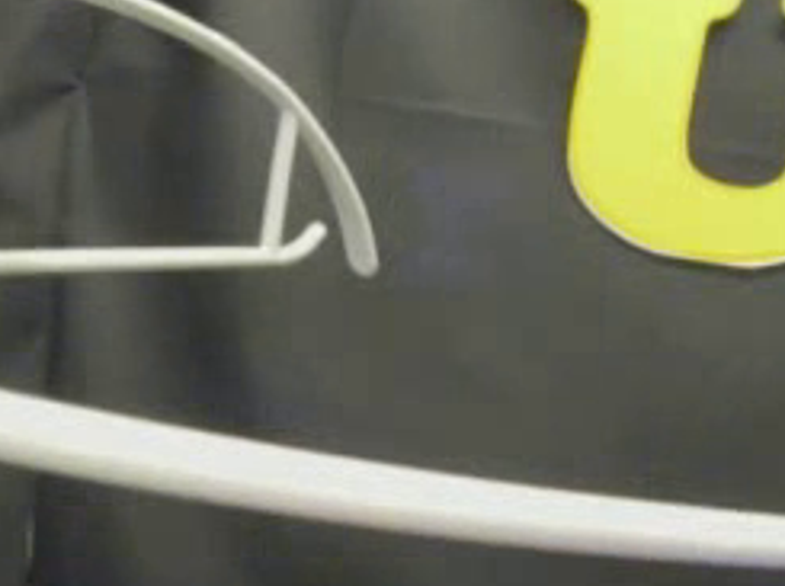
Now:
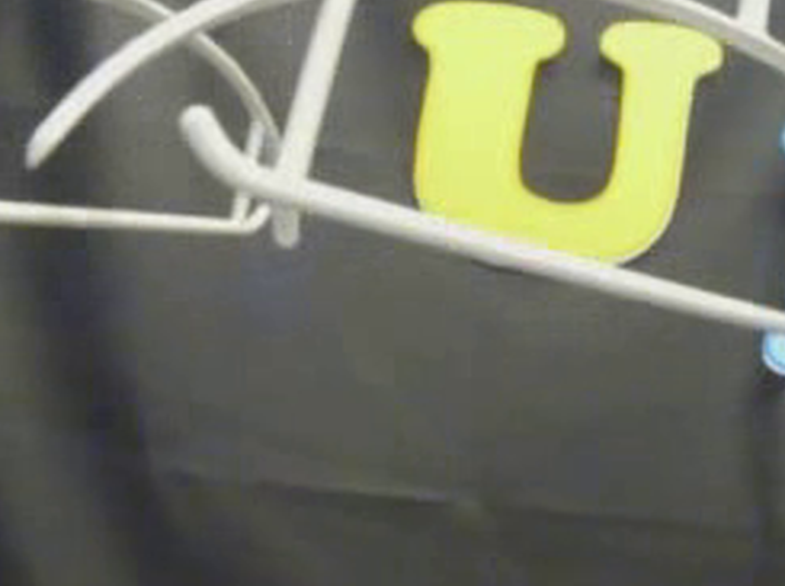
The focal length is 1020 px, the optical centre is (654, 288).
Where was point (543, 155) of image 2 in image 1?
[715, 130]
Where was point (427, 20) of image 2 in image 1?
out of view
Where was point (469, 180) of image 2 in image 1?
[630, 158]
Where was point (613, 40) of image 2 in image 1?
out of view
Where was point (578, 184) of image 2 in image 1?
[754, 165]
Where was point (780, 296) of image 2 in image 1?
out of view
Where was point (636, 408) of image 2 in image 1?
out of view
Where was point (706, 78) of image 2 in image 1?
out of view
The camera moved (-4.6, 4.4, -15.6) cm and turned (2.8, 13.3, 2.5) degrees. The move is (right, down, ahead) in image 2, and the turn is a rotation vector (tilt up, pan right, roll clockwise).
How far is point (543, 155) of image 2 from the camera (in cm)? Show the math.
In image 1: (715, 130)
Lens distortion: too large to triangulate
Depth by eye: about 110.4 cm
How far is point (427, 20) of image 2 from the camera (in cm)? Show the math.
In image 1: out of view, so can't triangulate
Depth by eye: about 109.3 cm
